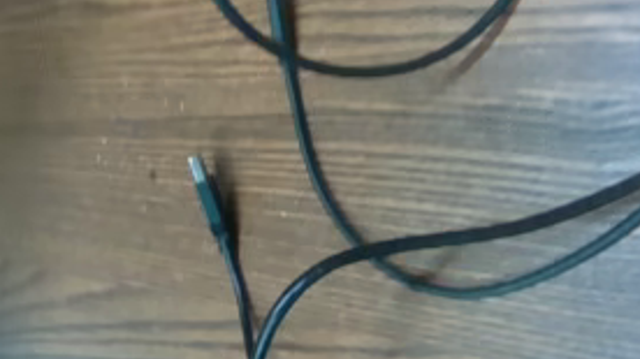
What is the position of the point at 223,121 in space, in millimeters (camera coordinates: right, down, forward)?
(-46, -27, 354)

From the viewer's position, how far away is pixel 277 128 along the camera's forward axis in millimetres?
335

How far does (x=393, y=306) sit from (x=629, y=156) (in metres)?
0.101

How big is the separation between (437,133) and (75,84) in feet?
0.741

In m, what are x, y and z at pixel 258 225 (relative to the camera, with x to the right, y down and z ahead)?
(-0.029, 0.021, 0.344)

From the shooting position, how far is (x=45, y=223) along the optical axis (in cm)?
44.3

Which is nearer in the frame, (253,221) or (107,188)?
(253,221)

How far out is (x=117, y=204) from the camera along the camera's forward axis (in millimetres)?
401

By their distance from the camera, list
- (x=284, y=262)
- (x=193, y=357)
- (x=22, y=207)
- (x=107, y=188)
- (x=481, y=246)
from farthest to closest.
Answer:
(x=22, y=207) → (x=107, y=188) → (x=193, y=357) → (x=284, y=262) → (x=481, y=246)

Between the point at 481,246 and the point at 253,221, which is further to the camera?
the point at 253,221

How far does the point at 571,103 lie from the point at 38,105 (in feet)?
1.018

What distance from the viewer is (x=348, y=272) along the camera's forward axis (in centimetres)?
31.6

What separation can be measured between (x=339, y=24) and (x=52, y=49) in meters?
0.205

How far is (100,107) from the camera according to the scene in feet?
1.332

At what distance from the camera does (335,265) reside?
305mm

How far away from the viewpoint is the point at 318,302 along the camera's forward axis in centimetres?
32.6

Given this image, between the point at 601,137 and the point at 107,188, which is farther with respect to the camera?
the point at 107,188

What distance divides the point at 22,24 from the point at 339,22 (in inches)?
9.38

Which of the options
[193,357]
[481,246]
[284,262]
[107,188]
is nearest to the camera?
[481,246]

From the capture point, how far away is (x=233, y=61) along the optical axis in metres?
0.348

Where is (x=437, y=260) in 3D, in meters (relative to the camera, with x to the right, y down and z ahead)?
(0.042, 0.031, 0.294)

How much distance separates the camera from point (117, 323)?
0.406m

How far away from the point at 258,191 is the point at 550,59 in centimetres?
13.5
